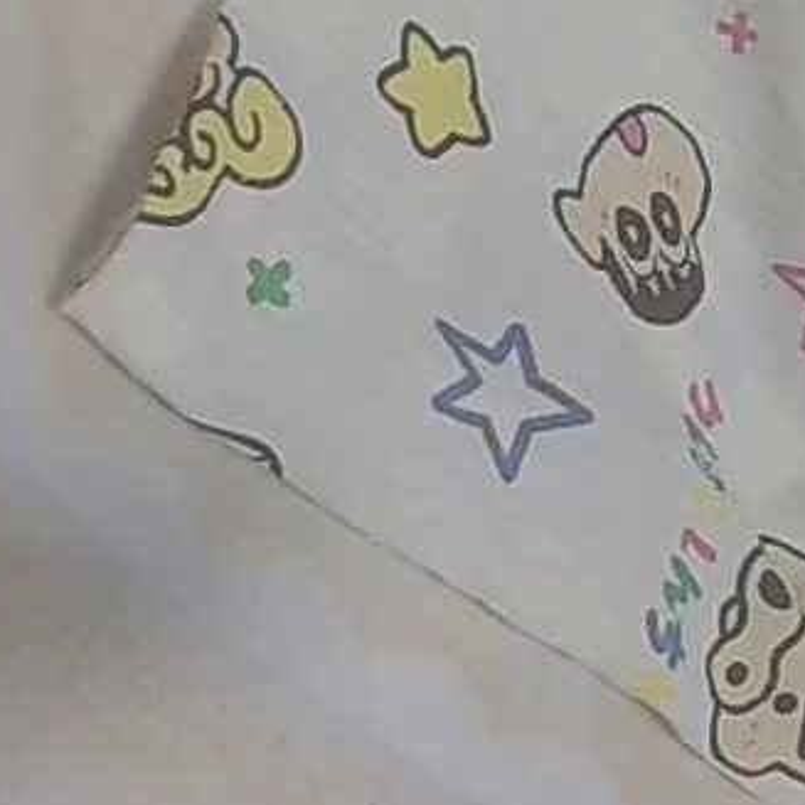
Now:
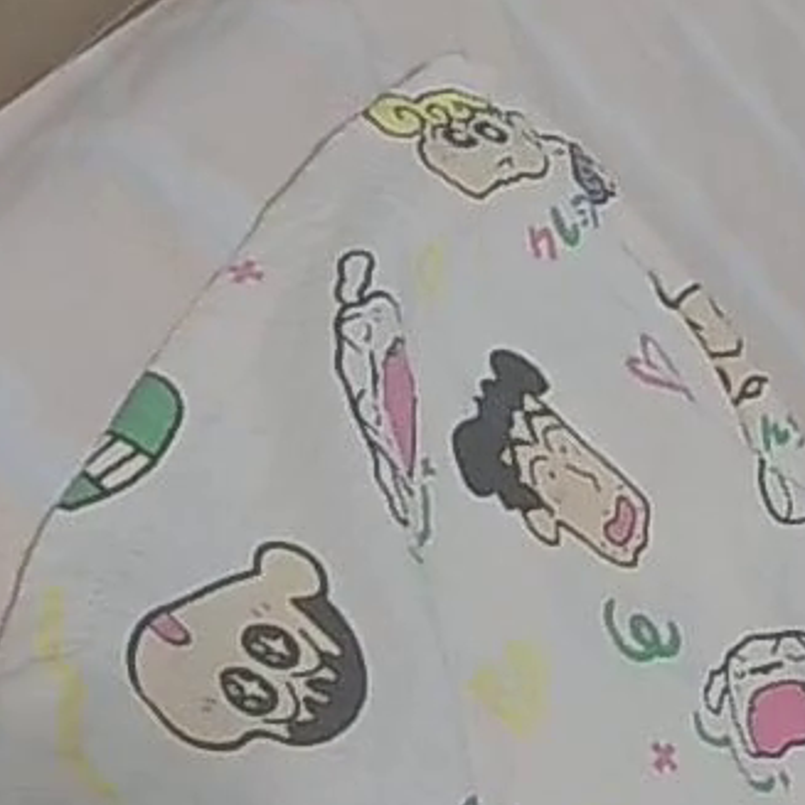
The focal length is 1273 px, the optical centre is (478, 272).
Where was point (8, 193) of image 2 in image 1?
out of view
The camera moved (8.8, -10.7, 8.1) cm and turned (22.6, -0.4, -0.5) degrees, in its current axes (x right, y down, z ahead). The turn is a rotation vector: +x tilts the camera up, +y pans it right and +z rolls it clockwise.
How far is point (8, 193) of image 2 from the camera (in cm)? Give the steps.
In image 1: out of view, so can't triangulate
Estimated depth ~ 28.7 cm
